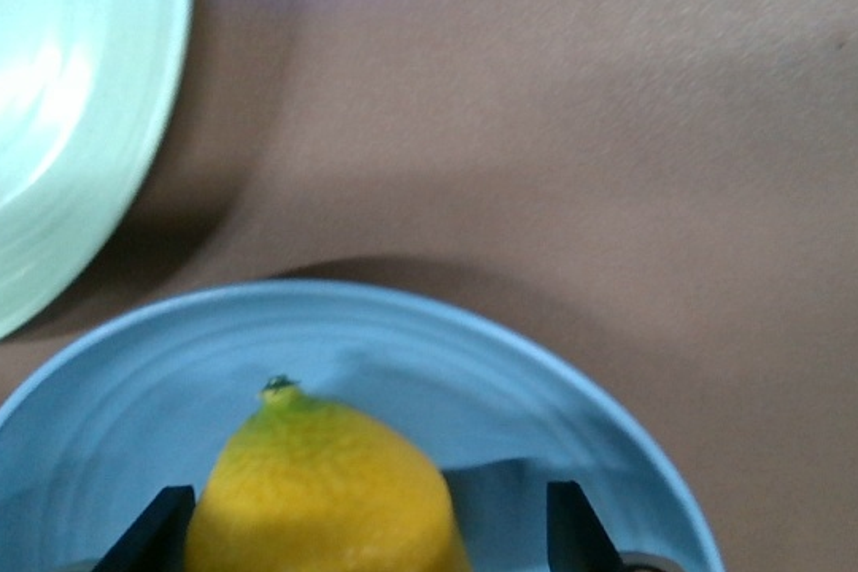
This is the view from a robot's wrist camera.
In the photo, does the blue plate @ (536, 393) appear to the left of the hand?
no
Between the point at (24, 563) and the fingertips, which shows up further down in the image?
the point at (24, 563)
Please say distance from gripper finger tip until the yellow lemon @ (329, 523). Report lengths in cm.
5.0 cm
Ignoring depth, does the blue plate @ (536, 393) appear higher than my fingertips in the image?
yes
